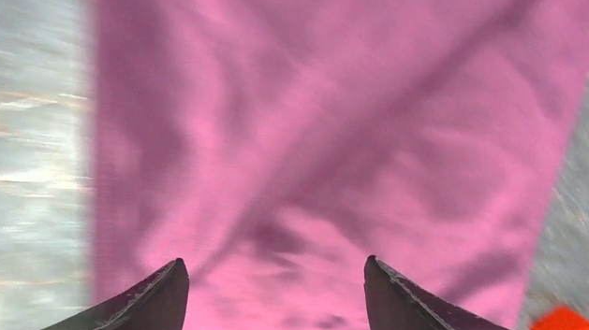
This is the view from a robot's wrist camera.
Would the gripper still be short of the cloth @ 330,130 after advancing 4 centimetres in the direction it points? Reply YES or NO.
YES
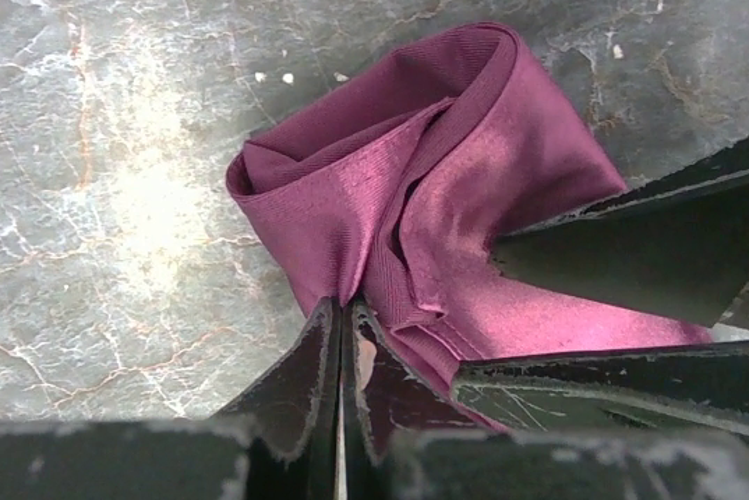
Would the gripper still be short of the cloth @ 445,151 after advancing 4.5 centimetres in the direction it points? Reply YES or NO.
NO
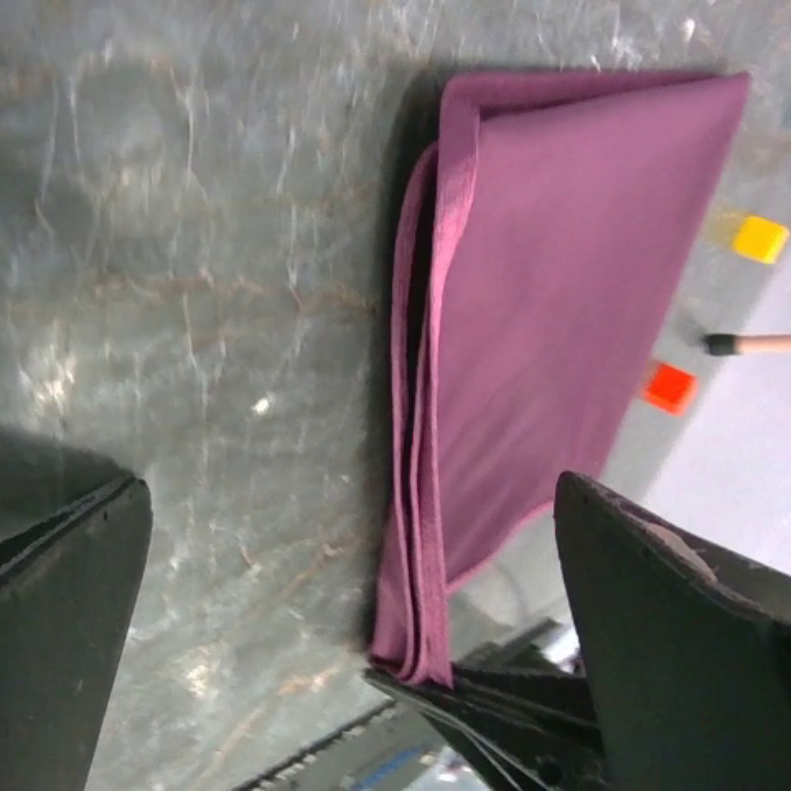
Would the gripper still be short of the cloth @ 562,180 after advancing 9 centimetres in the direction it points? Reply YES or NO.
YES
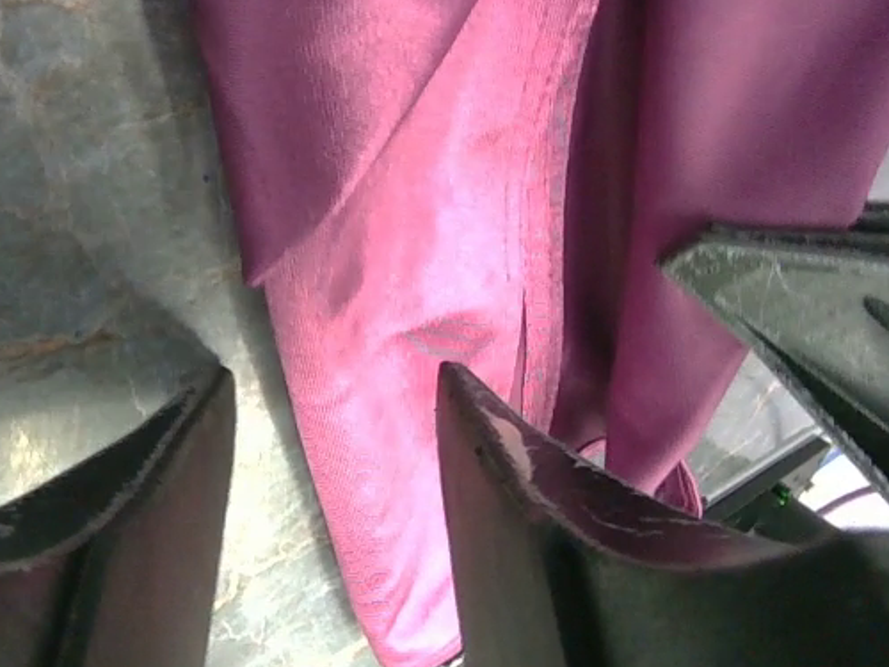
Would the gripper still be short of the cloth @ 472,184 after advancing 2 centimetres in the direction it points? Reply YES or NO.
YES
